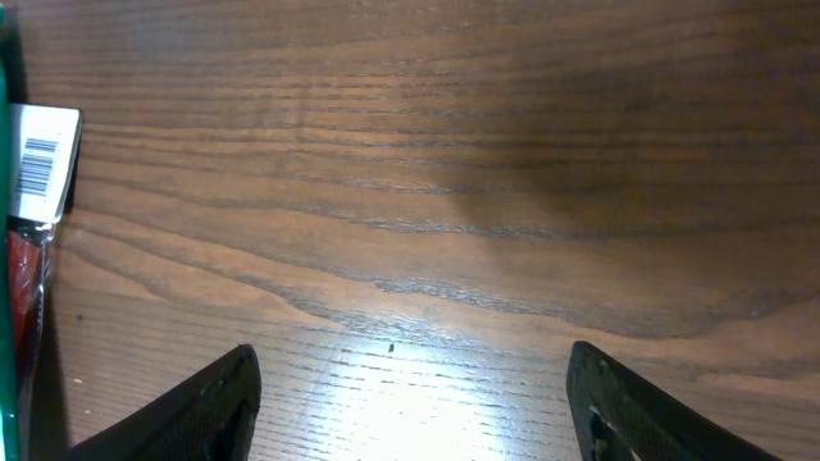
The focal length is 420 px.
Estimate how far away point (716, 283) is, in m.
0.146
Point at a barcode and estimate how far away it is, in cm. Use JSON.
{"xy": [39, 149], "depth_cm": 23.1}
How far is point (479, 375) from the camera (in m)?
0.169
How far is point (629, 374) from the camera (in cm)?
7.6
